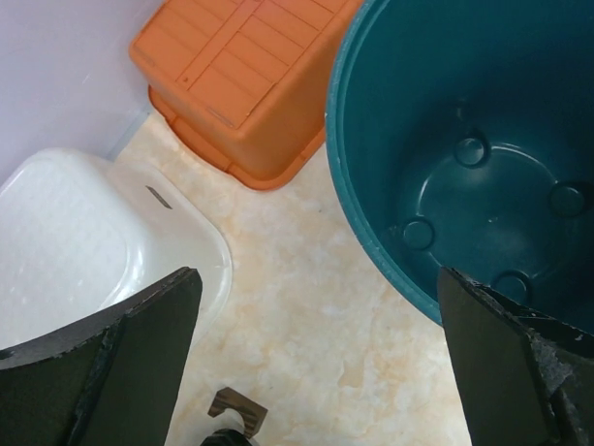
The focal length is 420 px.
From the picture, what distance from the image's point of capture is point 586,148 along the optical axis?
14.89 inches

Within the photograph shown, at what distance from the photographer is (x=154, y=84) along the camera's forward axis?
0.551 metres

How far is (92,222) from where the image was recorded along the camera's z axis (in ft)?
1.460

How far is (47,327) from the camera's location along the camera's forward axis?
1.430ft

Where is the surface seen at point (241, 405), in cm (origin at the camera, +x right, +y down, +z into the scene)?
(-6.4, 21.2, 48.6)

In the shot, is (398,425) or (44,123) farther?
(44,123)

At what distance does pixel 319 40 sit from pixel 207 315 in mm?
360

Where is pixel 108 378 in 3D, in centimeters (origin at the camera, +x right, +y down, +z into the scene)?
(-3.8, 3.1, 8.6)

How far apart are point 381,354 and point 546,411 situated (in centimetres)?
42.5

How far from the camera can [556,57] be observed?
320 mm

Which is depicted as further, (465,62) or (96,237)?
(96,237)

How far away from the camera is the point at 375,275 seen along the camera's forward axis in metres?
0.500

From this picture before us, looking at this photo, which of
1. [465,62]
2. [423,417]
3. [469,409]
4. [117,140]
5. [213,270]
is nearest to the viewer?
[469,409]

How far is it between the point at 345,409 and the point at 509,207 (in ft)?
0.962

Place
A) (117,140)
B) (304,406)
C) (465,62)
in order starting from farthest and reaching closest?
(117,140) > (304,406) > (465,62)

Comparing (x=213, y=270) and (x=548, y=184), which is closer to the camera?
(x=548, y=184)

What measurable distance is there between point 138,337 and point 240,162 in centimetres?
44.9

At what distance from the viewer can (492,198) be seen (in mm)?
444

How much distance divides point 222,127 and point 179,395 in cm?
34.1

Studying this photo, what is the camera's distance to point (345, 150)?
214 mm

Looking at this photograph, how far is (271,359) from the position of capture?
0.517 meters

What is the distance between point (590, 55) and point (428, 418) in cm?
38.3

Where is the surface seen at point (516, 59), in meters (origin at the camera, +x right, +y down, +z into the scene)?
(0.181, -0.134, 0.334)
